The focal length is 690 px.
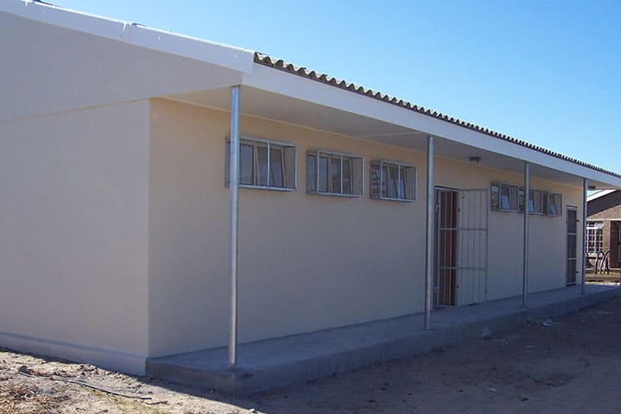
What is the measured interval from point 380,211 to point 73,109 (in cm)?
471

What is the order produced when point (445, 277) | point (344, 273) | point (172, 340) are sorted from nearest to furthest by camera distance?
point (172, 340), point (344, 273), point (445, 277)

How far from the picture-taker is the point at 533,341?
33.4ft

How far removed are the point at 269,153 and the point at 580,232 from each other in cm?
1328

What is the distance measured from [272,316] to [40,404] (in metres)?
3.19

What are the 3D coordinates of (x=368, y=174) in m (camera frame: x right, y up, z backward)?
(0.86, 0.48, -10.18)

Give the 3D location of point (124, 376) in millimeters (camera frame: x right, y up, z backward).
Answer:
(-1864, -1700, -6918)

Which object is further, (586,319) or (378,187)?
(586,319)

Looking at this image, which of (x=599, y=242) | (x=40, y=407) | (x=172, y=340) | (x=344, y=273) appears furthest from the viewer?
(x=599, y=242)

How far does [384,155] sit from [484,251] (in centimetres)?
401

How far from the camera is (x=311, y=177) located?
905 cm

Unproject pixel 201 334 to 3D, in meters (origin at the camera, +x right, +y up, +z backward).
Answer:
(-1.19, -1.39, -7.52)

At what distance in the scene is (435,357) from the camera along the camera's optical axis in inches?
340

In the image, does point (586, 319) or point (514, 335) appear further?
point (586, 319)

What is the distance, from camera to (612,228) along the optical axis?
3128 centimetres

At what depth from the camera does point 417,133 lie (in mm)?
9039

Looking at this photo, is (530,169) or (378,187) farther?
(530,169)

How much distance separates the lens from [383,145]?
10.4 meters

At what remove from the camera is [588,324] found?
12219 mm

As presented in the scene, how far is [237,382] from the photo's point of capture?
6.21 m

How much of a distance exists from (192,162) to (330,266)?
2.76 metres

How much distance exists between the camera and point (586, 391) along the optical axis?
688cm

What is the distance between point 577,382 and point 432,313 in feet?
13.2
